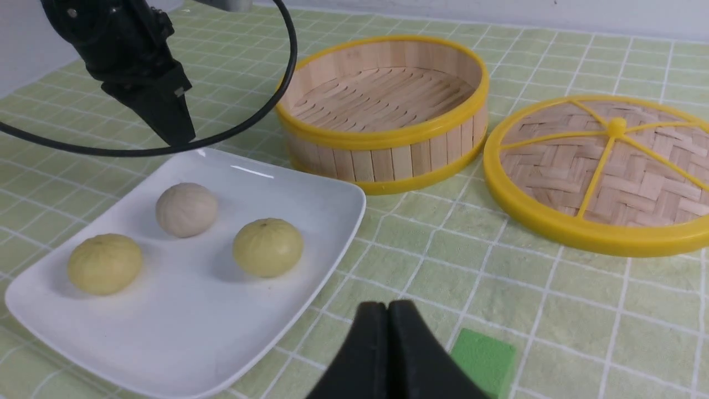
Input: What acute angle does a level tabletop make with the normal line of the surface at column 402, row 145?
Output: around 2 degrees
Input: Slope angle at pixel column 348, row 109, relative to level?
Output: around 4 degrees
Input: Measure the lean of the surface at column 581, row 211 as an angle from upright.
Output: around 76 degrees
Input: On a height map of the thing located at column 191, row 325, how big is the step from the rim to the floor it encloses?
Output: around 1.9 centimetres
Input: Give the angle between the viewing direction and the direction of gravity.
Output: around 51 degrees
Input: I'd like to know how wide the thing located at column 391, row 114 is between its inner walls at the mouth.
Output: around 20.3 centimetres
